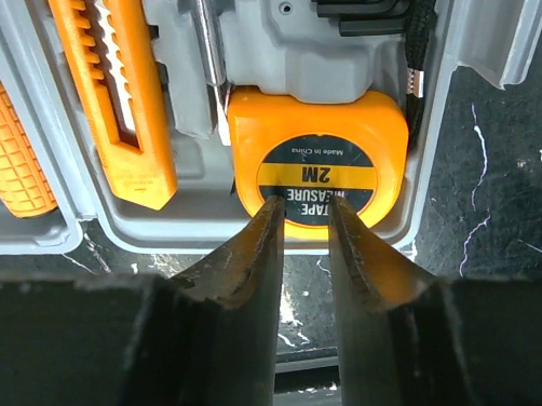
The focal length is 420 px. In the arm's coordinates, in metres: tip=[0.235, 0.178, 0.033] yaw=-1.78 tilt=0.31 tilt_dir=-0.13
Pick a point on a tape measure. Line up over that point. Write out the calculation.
Tape measure: at (303, 152)
Spot straight below the gripper: (307, 207)
Offset right in the image ~ 0.000 m
Offset up in the image ~ 0.020 m
Image right, in the arm's axes = (cos(yaw), sin(yaw)) = (cos(-1.78), sin(-1.78)) = (-0.208, -0.978)
Image up, in the arm's axes = (-sin(yaw), cos(yaw)) = (0.978, -0.208)
Move = offset right * image right + offset up * image up = 0.000 * (-0.208, -0.978) + 0.020 * (0.978, -0.208) = (0.020, -0.004) m
Target = tip + move = (0.235, 0.178) + (0.020, -0.004) = (0.255, 0.174) m
Distance to move = sqrt(0.020**2 + (-0.004)**2) = 0.02040 m
Lined up already (within 0.02 m)? 0.02040 >= 0.02, so no
